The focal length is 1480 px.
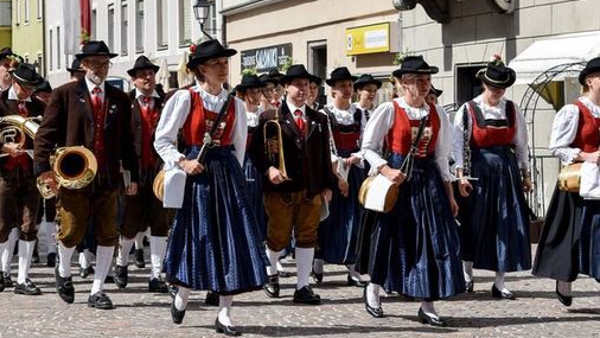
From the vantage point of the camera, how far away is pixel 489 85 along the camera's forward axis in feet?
38.7

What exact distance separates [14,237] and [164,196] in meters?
3.85

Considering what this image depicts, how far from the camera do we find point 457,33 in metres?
22.2

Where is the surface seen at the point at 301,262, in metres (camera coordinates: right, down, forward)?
(0.01, 0.75, 11.80)

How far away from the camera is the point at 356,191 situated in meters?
13.1

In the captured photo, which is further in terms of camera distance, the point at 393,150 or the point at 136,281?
the point at 136,281

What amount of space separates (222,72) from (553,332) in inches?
110

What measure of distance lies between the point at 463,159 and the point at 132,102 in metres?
2.92

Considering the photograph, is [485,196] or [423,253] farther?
[485,196]

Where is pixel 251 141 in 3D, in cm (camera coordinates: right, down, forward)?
(-39, -22, 1191)

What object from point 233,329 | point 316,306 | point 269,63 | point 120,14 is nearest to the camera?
point 233,329

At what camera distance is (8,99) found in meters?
12.8

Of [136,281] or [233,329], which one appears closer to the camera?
[233,329]

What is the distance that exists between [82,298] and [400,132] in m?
3.31

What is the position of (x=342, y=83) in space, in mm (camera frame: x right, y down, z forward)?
(371, -753, 13030)

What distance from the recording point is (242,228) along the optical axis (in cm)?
977

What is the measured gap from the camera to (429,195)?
10204 mm

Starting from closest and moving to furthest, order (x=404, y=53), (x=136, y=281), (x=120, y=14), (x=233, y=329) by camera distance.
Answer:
(x=233, y=329) < (x=136, y=281) < (x=404, y=53) < (x=120, y=14)

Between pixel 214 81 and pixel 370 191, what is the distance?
1359 millimetres

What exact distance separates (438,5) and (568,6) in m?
3.25

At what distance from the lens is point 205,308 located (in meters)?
11.2

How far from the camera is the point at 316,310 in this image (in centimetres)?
1118

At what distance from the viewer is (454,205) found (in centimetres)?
1025
